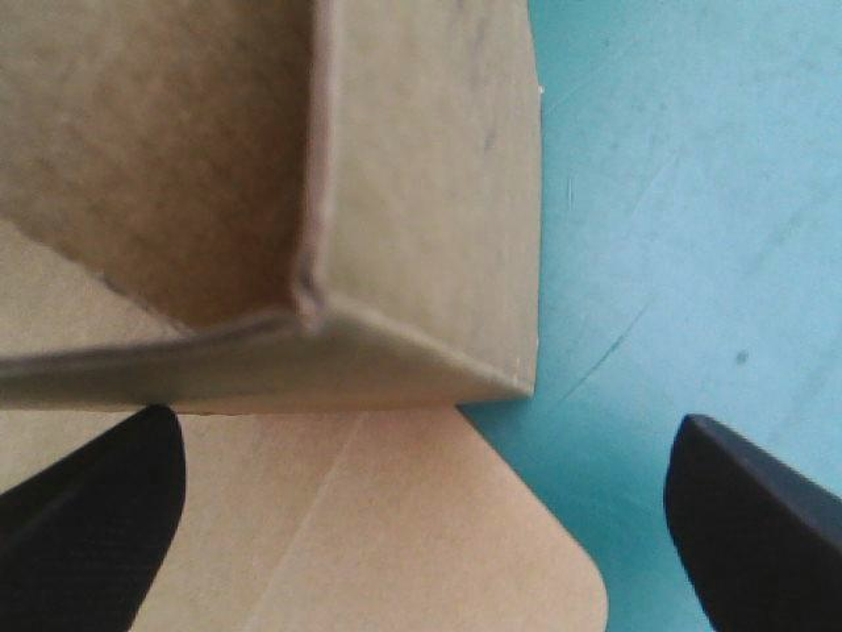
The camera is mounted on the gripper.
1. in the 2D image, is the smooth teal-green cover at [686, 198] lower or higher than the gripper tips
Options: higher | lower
higher
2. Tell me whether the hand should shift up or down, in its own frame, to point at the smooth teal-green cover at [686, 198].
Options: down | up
up
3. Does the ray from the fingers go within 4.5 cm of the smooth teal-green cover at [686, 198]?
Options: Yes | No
No
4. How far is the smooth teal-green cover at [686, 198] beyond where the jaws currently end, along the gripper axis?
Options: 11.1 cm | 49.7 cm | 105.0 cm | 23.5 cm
11.1 cm
